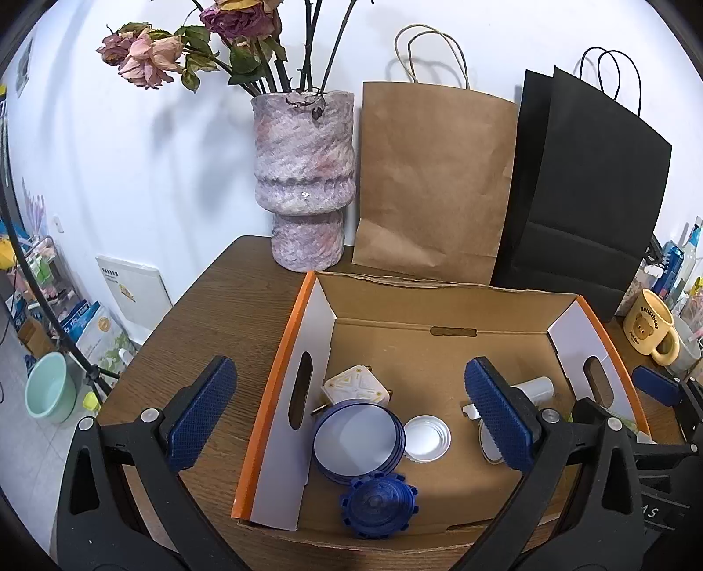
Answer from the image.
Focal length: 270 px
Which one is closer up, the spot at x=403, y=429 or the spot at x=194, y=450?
The spot at x=194, y=450.
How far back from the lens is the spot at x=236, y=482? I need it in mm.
153 mm.
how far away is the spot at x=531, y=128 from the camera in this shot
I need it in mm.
236 mm.
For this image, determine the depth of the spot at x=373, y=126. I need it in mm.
307 mm.
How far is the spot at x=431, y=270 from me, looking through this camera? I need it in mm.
359 mm.
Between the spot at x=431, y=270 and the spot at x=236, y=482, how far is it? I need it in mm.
335 mm.
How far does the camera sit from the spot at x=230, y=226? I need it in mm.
487 mm.
